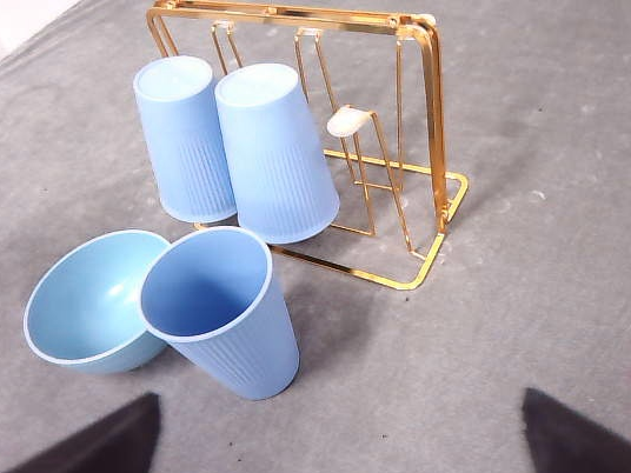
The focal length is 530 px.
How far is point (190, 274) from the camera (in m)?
0.342
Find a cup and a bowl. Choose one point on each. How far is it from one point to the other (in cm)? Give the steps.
Cup: pixel (172, 85), depth ≈ 37.5 cm
Bowl: pixel (84, 326), depth ≈ 42.7 cm
Difference across the image ≈ 19.5 cm
Depth difference = 42.7 - 37.5 = 5.2 cm
Distance = sqrt(difference across the image^2 + depth difference^2) = sqrt(19.5^2 + 5.2^2) = 20.2 cm
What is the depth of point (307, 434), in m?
0.352
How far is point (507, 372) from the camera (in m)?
0.349
